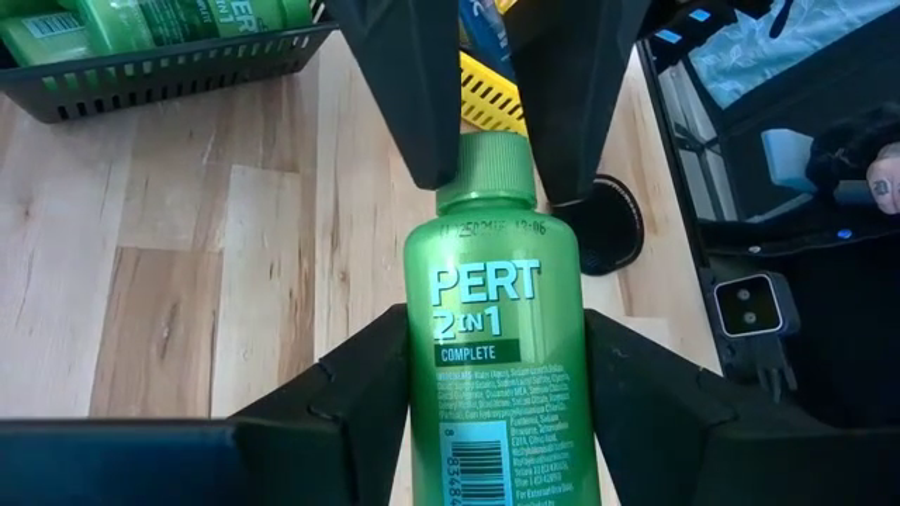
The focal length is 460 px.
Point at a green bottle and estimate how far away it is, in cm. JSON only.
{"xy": [504, 454], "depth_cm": 8.2}
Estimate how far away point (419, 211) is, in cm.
28.0
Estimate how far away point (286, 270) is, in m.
0.232
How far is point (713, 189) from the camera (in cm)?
201.7
